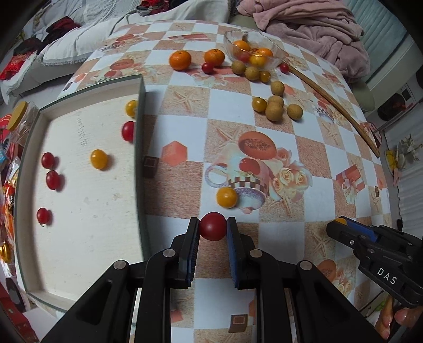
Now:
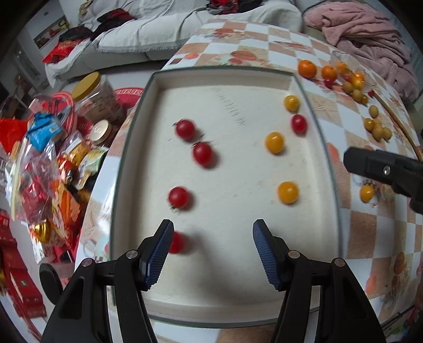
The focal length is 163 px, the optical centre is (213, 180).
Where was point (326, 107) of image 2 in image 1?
[189, 98]
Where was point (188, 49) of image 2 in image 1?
[82, 68]
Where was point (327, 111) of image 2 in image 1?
[189, 102]
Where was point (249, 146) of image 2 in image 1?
[84, 166]
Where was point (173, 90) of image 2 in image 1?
[54, 120]
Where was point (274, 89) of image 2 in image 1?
[127, 97]
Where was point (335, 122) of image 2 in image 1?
[195, 113]
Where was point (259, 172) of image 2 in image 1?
[87, 189]
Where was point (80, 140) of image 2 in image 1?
[18, 166]
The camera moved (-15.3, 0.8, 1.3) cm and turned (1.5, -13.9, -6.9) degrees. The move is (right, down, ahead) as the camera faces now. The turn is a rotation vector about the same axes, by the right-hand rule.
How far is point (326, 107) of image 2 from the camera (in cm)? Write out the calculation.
Match in image 1: (189, 98)
Lens distortion: too large to triangulate
Depth: about 19.9 cm
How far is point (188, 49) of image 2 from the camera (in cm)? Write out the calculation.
Match in image 1: (82, 68)
Lens distortion: too large to triangulate
Depth: about 26.8 cm
